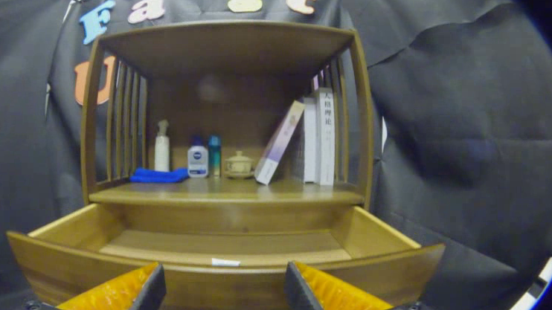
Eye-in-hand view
- distance between the spot at pixel 291,2 and the spot at pixel 206,40 (mm): 1059
- the spot at pixel 364,102 to the spot at pixel 350,184 straight line (mm): 198
- deeper object, the spot at pixel 206,40 vs the spot at pixel 291,2: spot at pixel 291,2
- Euclidean distance the spot at pixel 220,153 to the spot at pixel 418,226 (mm): 832
- lens-to-spot at pixel 364,102 distance (mm): 429
- closer one (the spot at pixel 148,42, the spot at pixel 220,153): spot at pixel 148,42
- farther one between the spot at pixel 350,184 and the spot at pixel 418,226: spot at pixel 418,226
